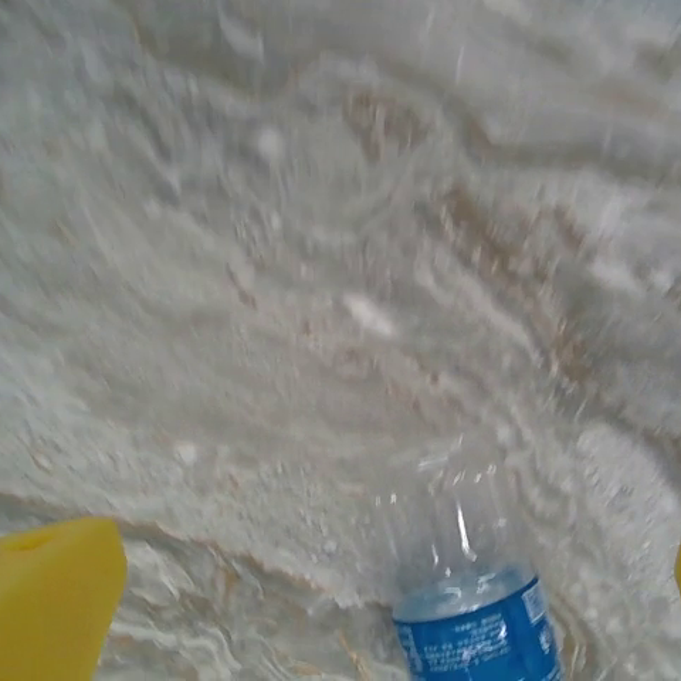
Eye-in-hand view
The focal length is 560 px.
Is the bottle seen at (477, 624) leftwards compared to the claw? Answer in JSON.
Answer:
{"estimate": false}
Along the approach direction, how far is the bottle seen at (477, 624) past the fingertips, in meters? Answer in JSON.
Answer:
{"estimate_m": 0.08}
